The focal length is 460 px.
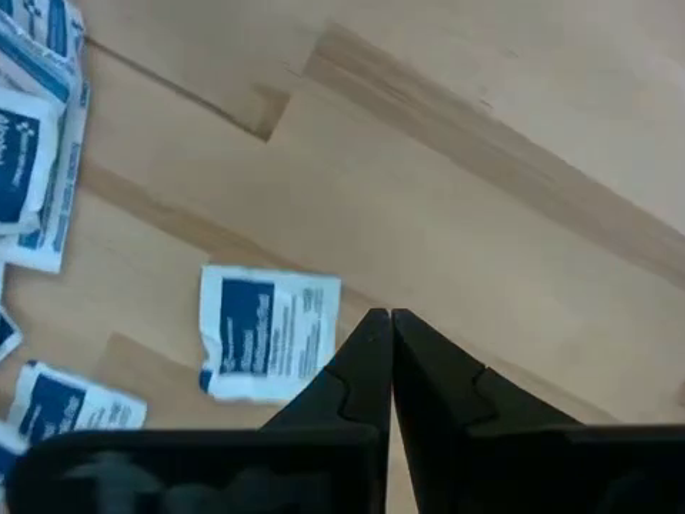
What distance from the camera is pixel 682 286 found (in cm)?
16.9

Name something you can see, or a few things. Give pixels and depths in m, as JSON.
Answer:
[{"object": "lone blue-and-white packet", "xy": [267, 331], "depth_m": 0.173}]

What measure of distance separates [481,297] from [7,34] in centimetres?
17.4

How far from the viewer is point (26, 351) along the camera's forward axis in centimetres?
17.5

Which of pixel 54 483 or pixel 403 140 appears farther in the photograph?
pixel 403 140

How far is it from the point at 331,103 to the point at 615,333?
0.442 ft

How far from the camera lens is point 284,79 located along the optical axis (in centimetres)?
15.0

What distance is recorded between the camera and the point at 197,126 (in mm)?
154

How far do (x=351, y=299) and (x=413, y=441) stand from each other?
0.285 feet

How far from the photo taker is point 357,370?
0.244ft

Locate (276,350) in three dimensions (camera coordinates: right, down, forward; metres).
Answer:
(-0.024, 0.035, 0.175)

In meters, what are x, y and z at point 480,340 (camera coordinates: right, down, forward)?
(0.052, 0.031, 0.175)

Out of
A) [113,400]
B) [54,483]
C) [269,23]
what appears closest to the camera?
[54,483]

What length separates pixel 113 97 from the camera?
0.151 metres

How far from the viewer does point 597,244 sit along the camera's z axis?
0.165 m

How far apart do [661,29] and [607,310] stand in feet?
0.316

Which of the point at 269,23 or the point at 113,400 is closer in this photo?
the point at 269,23

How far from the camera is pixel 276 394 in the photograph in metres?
0.180
